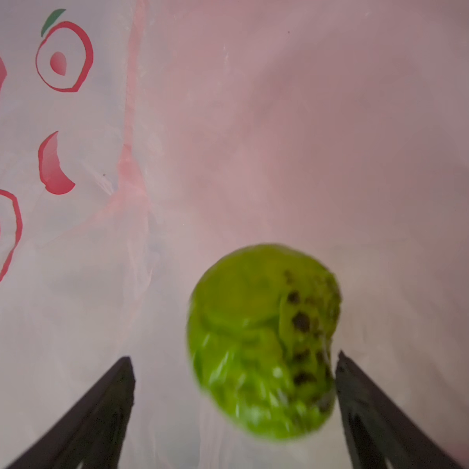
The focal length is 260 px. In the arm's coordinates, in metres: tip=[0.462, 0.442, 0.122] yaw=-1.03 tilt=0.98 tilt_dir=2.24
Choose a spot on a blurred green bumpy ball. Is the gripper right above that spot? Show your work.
Blurred green bumpy ball: at (262, 341)
Going straight down, the gripper lands at: (229, 371)
Gap right in the picture ≈ 0.005 m
Gap up in the picture ≈ 0.014 m
Picture right, in the arm's axes = (cos(yaw), sin(yaw)) = (cos(-1.03), sin(-1.03)) = (0.515, -0.857)
Picture up, in the arm's axes = (-sin(yaw), cos(yaw)) = (0.857, 0.515)
Move = gap right * picture right + gap up * picture up = 0.005 * (0.515, -0.857) + 0.014 * (0.857, 0.515) = (0.015, 0.003) m
New position = tip + move = (0.462, 0.442) + (0.015, 0.003) = (0.477, 0.445) m
Distance to move = sqrt(0.015^2 + 0.003^2) = 0.015 m
Lined up (within 0.02 m)? 0.015 < 0.02, so yes
